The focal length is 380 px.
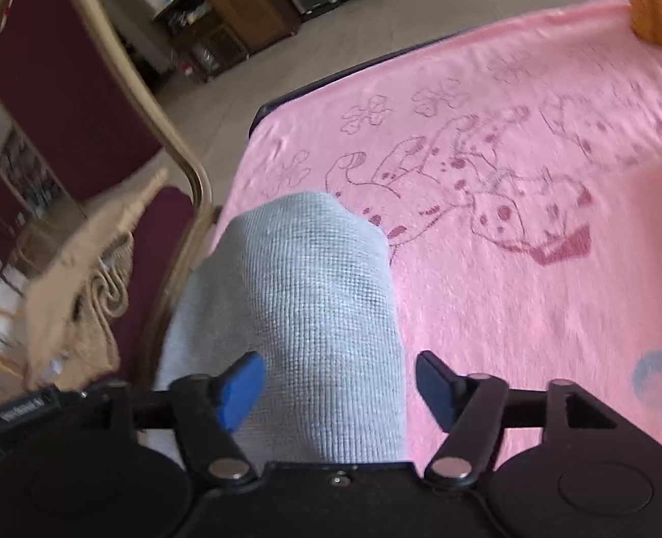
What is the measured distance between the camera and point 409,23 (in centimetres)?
135.2

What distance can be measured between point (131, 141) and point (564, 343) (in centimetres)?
59.9

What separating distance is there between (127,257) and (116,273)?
0.026 m

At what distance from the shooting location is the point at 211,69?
2.135m

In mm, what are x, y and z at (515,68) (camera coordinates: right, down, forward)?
(206, -227, 352)

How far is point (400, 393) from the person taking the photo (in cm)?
21.3

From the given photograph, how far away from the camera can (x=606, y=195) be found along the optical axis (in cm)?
23.6

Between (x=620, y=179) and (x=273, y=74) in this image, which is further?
(x=273, y=74)

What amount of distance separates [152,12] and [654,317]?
118.17 inches

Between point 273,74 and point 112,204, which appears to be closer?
point 112,204

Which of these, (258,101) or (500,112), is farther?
(258,101)

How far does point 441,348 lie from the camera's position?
25.0cm

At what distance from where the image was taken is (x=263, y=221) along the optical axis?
252 millimetres

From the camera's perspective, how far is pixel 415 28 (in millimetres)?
1304

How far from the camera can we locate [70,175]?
0.597m

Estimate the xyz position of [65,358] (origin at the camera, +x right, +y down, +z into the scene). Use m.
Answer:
(-0.314, 0.104, 0.362)

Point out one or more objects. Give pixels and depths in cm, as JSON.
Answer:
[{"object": "pink blanket", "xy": [539, 202], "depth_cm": 26.5}, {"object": "gold-framed maroon chair", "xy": [64, 85], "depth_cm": 44.8}]

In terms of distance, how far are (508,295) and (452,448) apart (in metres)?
0.208
